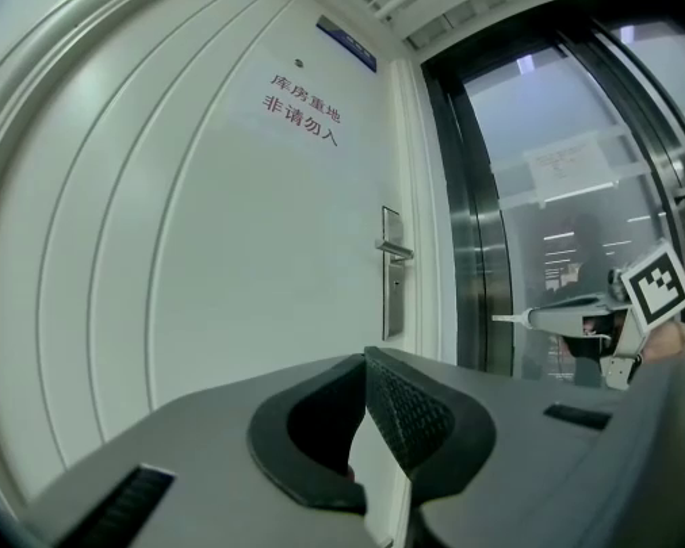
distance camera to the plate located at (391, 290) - 48.7cm
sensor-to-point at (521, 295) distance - 61.0cm
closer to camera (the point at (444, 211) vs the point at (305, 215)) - the point at (305, 215)
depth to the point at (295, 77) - 35.4cm
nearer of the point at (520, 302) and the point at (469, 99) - the point at (520, 302)
